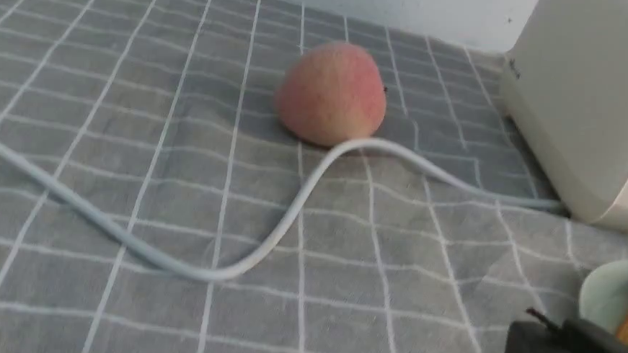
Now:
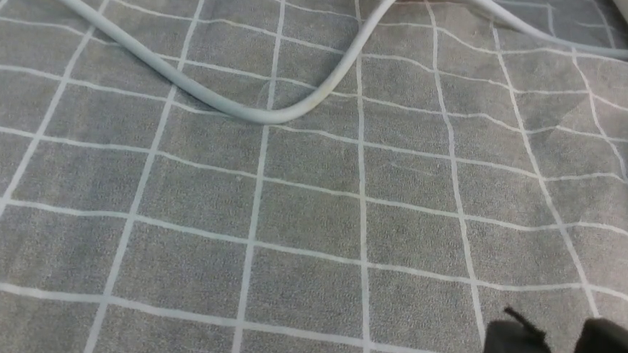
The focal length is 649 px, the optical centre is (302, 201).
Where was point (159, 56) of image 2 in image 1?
[110, 217]
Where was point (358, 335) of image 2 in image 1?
out of view
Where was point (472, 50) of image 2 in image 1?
[405, 203]
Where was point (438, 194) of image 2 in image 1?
[374, 348]
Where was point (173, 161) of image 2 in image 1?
[118, 323]
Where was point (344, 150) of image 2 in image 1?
[285, 306]
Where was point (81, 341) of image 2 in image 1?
out of view
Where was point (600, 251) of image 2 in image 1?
out of view
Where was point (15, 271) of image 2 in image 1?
out of view
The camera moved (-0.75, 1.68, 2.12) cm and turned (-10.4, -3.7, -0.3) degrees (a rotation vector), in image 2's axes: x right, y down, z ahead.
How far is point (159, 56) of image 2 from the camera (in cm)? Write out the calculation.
Same point in image 1: (110, 217)
Lens distortion: small
With the camera's turn undone = (110, 217) rotated by (10.4, 3.7, 0.3) degrees = (153, 98)
Disparity in y = 98 - 56 = 42 px
Pixels from centre = 98 - 201 = -103 px
Depth = (focal length * move down - pixels from centre * move ahead) / disparity = (649 * 1.68 - (-103) * 2.12) / 42 = (1090.32 - (-218.36)) / 42 = 1308.68 / 42 = 31.2 cm
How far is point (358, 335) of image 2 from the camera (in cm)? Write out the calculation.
Same point in image 1: out of view, so can't triangulate
Estimated depth ≈ 23.4 cm
